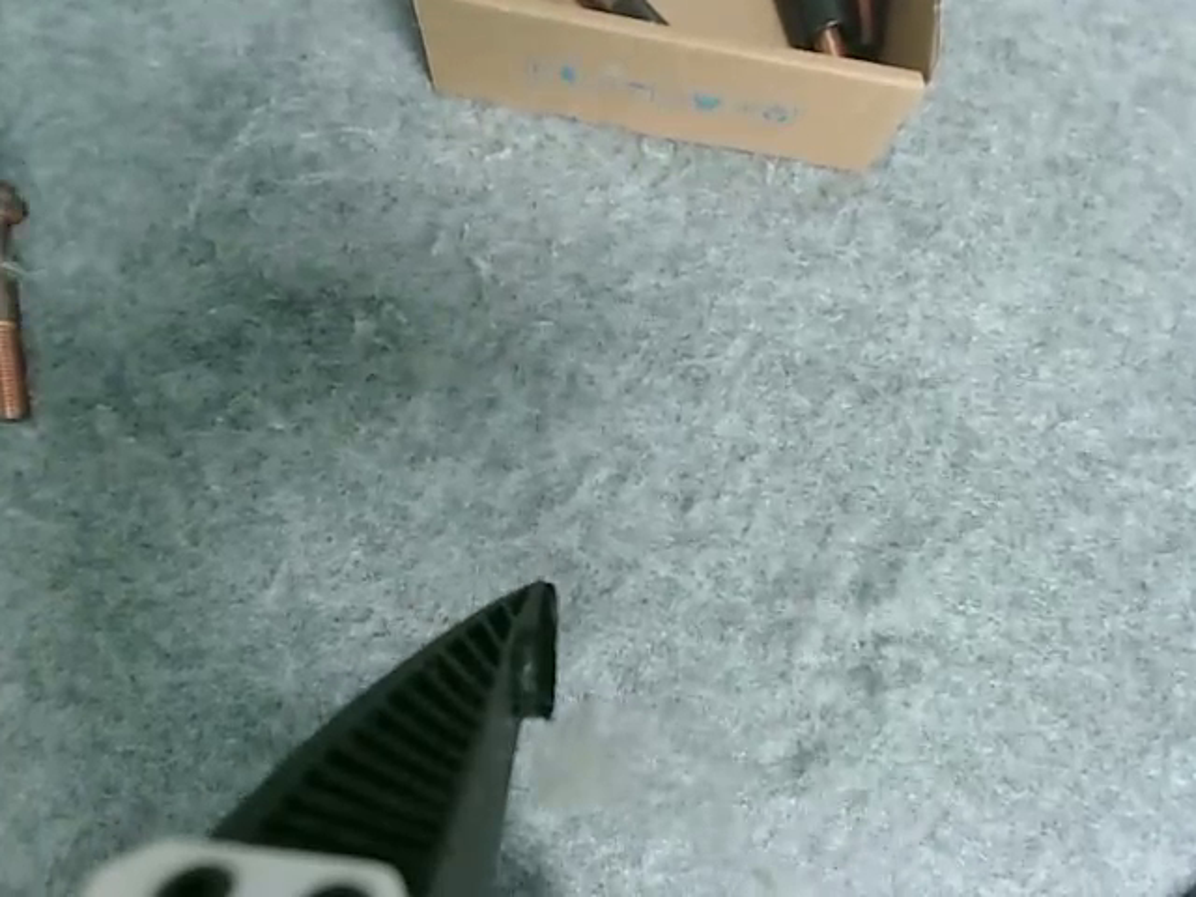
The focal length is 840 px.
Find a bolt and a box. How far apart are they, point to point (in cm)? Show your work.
Bolt: pixel (12, 309), depth: about 25.8 cm
Box: pixel (673, 79), depth: about 25.8 cm
Difference in the image plane: about 21.4 cm
Depth difference = 25.8 - 25.8 = 0.0 cm
Total distance = sqrt(difference in the image plane^2 + depth difference^2) = sqrt(21.4^2 + 0.0^2) = 21.4 cm
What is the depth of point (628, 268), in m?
0.281
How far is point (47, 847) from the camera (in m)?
0.237
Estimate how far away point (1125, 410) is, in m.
0.289
